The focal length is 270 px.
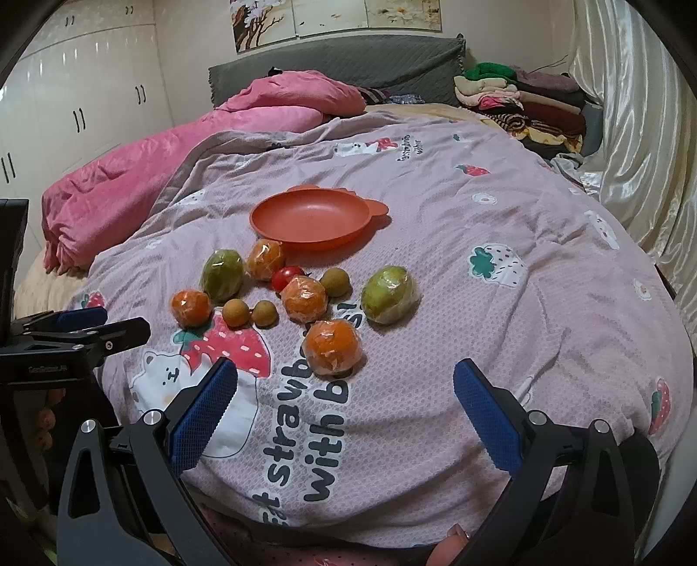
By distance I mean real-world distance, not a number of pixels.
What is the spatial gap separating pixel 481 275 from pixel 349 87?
1119 millimetres

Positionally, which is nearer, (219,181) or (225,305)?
(225,305)

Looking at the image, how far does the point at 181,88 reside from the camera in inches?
69.20

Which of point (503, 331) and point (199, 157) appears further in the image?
point (199, 157)

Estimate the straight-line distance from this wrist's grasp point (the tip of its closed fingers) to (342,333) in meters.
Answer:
0.050

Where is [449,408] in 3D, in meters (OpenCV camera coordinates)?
(0.067, 0.078, 0.150)

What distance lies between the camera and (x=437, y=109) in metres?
1.240

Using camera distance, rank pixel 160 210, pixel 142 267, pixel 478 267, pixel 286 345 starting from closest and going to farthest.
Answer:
pixel 286 345
pixel 478 267
pixel 142 267
pixel 160 210

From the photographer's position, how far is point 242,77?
1596 millimetres

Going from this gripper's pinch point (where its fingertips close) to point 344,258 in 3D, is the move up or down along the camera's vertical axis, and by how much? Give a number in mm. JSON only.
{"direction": "up", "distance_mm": 65}

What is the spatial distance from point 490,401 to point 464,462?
87mm

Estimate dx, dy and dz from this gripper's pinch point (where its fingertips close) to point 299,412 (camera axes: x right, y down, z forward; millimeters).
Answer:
(-31, 46, 32)

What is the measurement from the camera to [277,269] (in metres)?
0.258

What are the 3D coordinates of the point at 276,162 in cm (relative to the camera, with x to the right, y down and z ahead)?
(-14.9, -27.2, 52.4)

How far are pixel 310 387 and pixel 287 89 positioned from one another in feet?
3.486

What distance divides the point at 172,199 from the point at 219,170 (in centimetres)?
12.1

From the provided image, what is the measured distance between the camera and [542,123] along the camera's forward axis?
109.2 cm

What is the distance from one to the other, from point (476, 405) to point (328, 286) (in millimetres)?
168

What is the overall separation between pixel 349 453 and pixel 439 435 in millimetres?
59

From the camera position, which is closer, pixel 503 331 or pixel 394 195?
pixel 503 331

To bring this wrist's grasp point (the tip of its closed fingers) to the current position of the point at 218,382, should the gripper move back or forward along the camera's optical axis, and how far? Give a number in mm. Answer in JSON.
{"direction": "back", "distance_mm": 37}

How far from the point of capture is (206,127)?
517 millimetres

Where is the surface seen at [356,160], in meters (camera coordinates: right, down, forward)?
(0.022, -0.249, 0.483)

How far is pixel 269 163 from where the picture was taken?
522mm

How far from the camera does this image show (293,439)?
0.518ft

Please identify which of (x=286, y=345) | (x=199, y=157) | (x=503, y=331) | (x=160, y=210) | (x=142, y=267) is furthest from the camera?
(x=199, y=157)

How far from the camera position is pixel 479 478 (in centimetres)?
11.7
